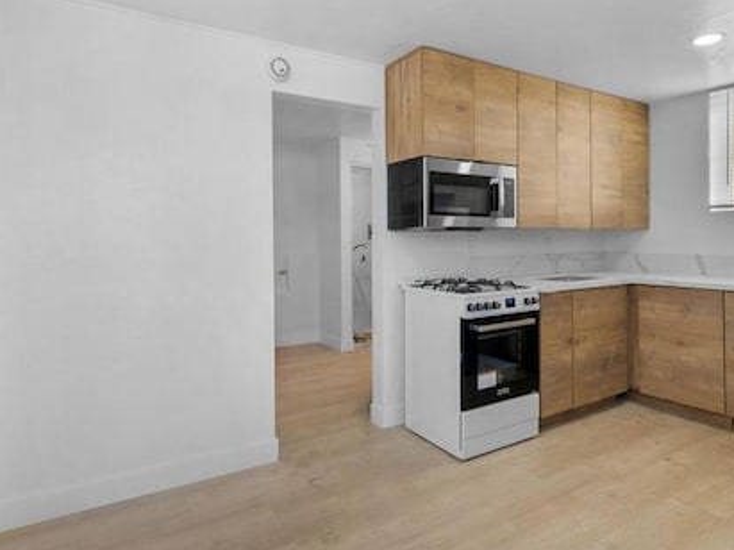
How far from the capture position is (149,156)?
8.29 feet

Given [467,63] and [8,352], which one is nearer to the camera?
[8,352]

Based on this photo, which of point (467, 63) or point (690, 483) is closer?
point (690, 483)

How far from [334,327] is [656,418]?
3.45m

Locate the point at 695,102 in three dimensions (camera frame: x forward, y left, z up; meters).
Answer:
(3.72, -2.68, 1.40)

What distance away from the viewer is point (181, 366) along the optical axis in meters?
2.66

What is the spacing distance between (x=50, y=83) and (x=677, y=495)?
11.7 feet

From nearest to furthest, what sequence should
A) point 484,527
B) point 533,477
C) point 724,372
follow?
1. point 484,527
2. point 533,477
3. point 724,372

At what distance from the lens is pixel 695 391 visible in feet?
10.5

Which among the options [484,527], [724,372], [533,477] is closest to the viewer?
[484,527]

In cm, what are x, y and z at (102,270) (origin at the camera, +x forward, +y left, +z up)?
(246, 128, 3)

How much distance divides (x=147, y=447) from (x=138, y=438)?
0.22 ft

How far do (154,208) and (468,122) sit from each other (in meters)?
1.92

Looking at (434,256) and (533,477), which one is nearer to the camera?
(533,477)

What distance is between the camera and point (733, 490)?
2392 mm

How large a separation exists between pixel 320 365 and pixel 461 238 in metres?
2.16

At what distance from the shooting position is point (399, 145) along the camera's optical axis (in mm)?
3070

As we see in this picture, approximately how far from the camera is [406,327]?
3.28 metres

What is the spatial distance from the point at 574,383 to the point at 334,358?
2.64 metres

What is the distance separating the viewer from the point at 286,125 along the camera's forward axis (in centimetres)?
491

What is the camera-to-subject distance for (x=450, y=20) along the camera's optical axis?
250 cm

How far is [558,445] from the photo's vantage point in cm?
296

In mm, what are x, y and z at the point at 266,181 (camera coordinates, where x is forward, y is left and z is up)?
(2834, 569, 548)
